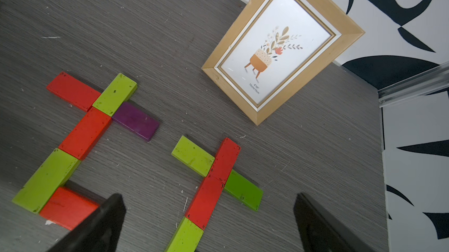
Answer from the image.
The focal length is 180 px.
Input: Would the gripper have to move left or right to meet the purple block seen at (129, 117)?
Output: left
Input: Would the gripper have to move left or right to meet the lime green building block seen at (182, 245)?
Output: left
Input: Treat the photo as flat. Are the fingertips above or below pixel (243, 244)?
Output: above
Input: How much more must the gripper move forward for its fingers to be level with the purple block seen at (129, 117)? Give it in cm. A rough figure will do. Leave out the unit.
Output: 15
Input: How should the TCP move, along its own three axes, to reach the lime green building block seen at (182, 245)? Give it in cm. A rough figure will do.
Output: 4 to the left, 16 down, 6 forward
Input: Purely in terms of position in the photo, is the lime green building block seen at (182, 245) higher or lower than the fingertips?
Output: lower
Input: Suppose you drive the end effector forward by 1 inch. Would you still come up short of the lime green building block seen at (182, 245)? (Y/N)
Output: Y
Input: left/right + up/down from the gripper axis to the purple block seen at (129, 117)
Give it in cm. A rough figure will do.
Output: 12 to the left, 4 down
